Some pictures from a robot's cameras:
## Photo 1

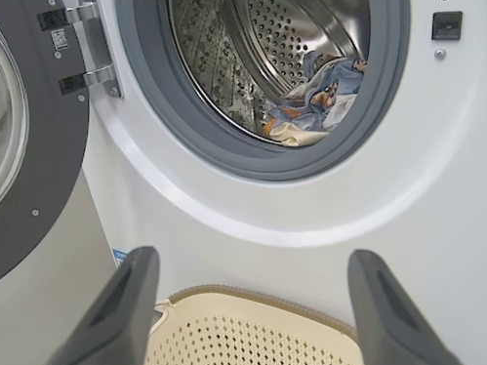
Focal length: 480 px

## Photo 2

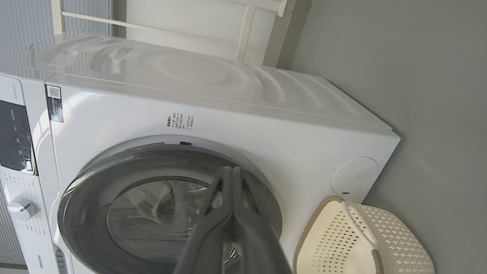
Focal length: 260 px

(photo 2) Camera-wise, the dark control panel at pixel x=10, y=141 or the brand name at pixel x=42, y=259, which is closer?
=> The dark control panel.
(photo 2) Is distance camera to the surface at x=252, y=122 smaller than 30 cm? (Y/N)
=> N.
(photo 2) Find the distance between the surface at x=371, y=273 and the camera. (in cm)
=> 61.9 cm.
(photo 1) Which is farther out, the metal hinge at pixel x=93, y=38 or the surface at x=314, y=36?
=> The surface at x=314, y=36.
